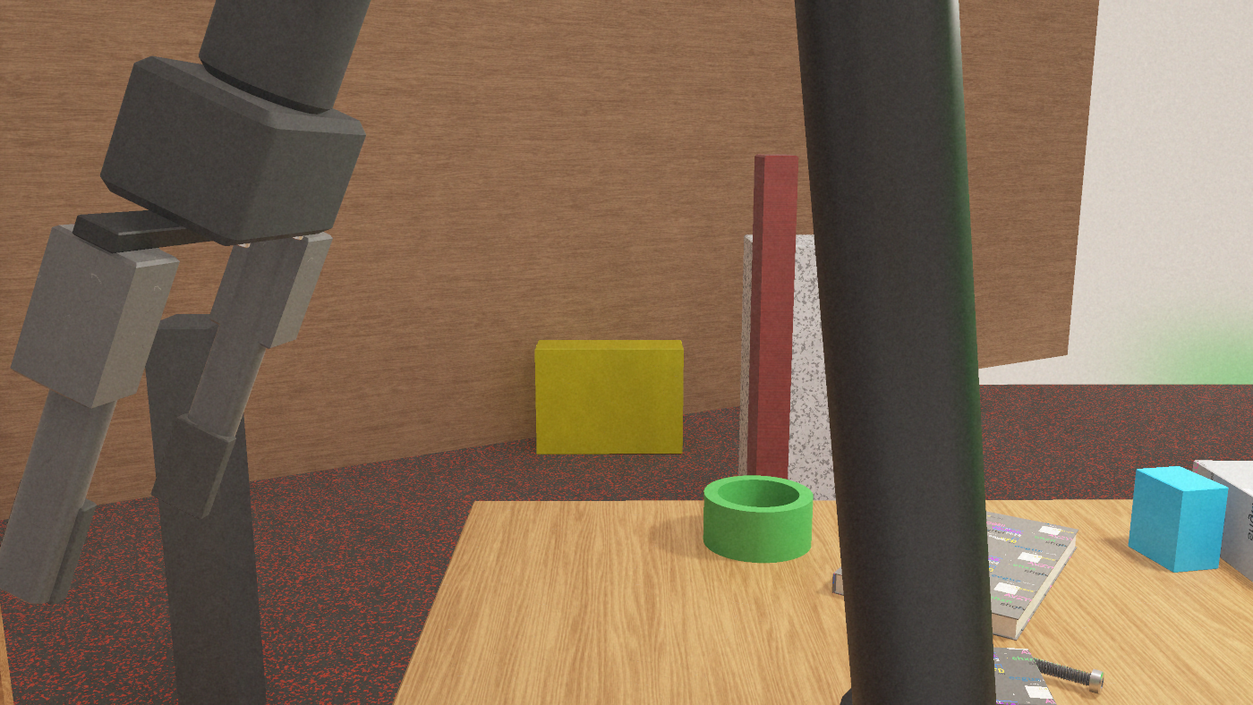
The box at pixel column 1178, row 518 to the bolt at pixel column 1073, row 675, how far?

10.2 in

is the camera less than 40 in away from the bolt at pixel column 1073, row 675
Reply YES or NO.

YES

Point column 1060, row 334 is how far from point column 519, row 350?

135.4 in

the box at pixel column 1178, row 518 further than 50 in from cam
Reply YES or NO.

NO

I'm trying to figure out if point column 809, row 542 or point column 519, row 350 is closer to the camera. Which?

Point column 809, row 542

